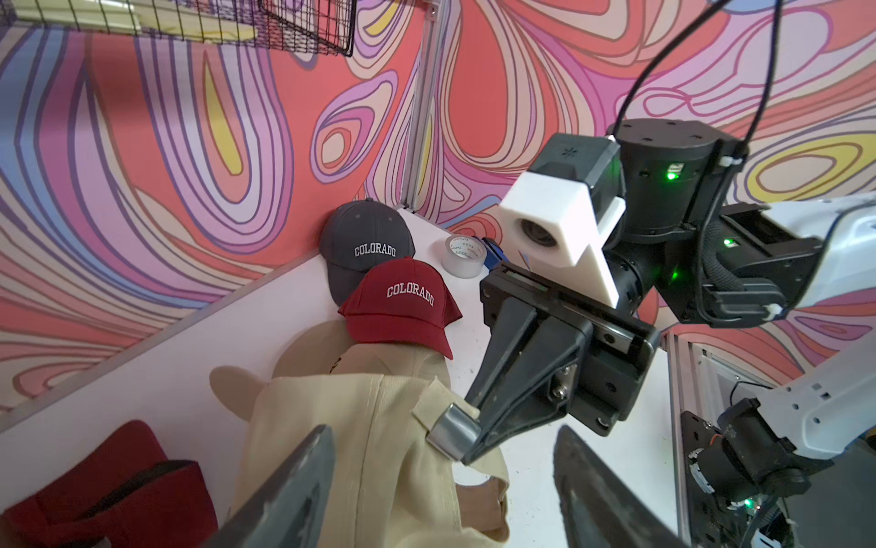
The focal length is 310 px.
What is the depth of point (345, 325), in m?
0.49
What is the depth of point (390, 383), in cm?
15.7
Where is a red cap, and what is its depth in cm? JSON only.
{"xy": [399, 307], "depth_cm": 47.1}
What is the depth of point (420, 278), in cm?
50.5
